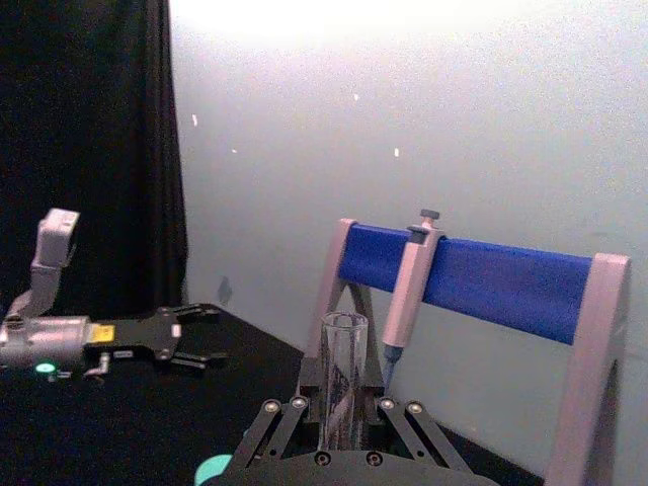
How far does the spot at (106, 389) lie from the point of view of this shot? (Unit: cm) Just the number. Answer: 60.5
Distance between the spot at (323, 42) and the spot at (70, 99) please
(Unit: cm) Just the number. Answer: 66.0
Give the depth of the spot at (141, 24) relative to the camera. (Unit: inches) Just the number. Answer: 39.5
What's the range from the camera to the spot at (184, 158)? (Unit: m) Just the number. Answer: 1.051
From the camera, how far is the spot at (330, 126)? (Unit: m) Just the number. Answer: 0.646
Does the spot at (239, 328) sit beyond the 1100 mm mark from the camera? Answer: no
